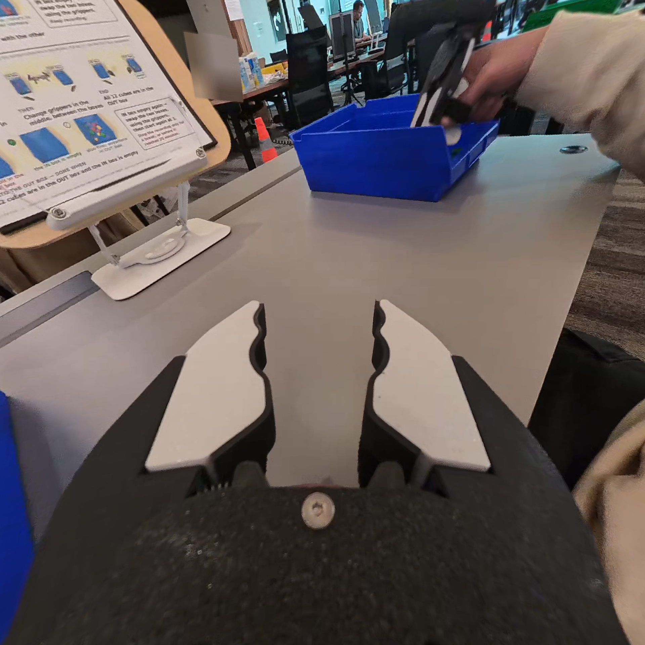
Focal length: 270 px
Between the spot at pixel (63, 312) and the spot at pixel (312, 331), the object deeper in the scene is the spot at pixel (63, 312).
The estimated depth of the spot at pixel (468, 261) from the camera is thirty-one centimetres.
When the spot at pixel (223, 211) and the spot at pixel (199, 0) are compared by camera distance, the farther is the spot at pixel (199, 0).
